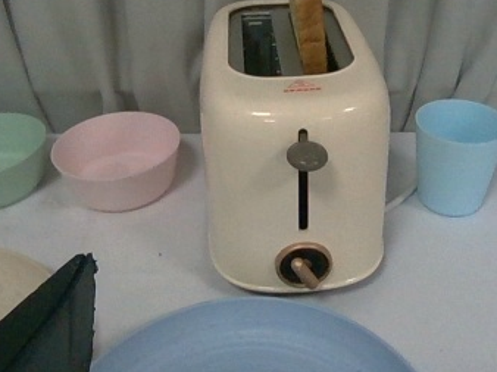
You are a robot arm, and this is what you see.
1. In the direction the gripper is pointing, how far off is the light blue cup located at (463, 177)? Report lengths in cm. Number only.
31.9
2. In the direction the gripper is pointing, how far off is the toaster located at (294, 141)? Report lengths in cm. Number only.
22.9
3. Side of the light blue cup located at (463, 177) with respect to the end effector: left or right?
right
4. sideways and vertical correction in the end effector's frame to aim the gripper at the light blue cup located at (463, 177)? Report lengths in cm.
right by 15.4, down by 20.6
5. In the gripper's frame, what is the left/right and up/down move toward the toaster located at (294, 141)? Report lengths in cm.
right by 1.0, down by 11.7
